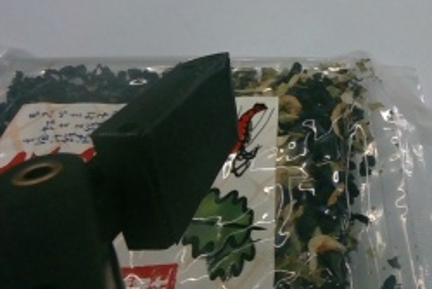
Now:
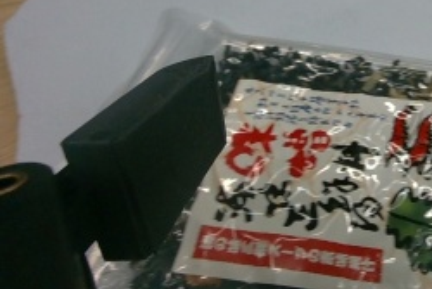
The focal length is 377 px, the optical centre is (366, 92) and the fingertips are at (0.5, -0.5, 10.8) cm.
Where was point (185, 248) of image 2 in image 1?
out of view
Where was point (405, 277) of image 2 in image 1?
out of view
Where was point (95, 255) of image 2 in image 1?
out of view
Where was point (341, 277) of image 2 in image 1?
out of view
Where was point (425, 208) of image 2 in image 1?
[233, 207]
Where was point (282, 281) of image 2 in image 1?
out of view
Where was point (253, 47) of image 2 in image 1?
[53, 70]
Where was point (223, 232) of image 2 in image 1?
out of view
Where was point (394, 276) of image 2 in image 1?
out of view
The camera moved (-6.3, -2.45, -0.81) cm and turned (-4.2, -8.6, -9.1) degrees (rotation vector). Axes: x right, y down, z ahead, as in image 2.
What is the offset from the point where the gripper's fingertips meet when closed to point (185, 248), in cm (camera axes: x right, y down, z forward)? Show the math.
Same point in image 1: out of view, so can't triangulate
Depth by eye: about 15.2 cm
Right of the camera: about -7.4 cm
Down from the camera: about 6.4 cm
Offset = (right, down, depth) - fingertips = (-7.4, 6.4, 15.2) - (0.5, -0.5, 10.8) = (-7.9, 6.9, 4.4) cm
Would the fingertips close on that exact spot? no
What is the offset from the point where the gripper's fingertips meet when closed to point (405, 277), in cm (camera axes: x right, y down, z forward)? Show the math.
Same point in image 1: out of view, so can't triangulate
Depth by eye: about 15.3 cm
Right of the camera = (x - centre x) * depth / focal length = (405 - 366) * 15.3 / 377 = 1.6 cm
Down from the camera = (y - centre y) * depth / focal length = (277 - 92) * 15.3 / 377 = 7.5 cm
Offset = (right, down, depth) - fingertips = (1.6, 7.5, 15.3) - (0.5, -0.5, 10.8) = (1.1, 8.0, 4.5) cm
Would the fingertips close on that exact spot? no
